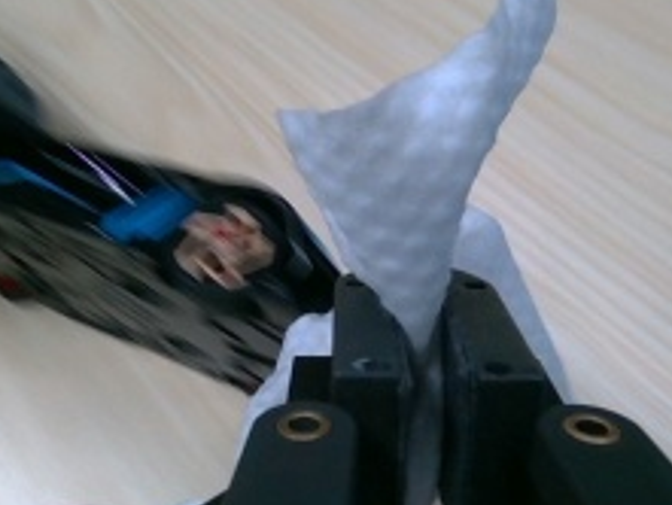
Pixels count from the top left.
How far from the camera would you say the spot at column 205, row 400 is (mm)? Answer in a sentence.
The depth of the spot at column 205, row 400 is 179 millimeters.

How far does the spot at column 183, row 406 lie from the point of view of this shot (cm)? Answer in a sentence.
The distance from the camera to the spot at column 183, row 406 is 18 centimeters.

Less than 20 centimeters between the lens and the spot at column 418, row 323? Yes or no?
Yes.

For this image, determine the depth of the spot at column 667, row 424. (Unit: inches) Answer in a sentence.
From where the picture was taken, the spot at column 667, row 424 is about 7 inches away.

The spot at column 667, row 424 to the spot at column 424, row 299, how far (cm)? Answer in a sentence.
The Euclidean distance from the spot at column 667, row 424 to the spot at column 424, row 299 measures 11 centimeters.

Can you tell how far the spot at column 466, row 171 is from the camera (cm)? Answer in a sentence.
The camera sees the spot at column 466, row 171 at a depth of 9 centimeters.

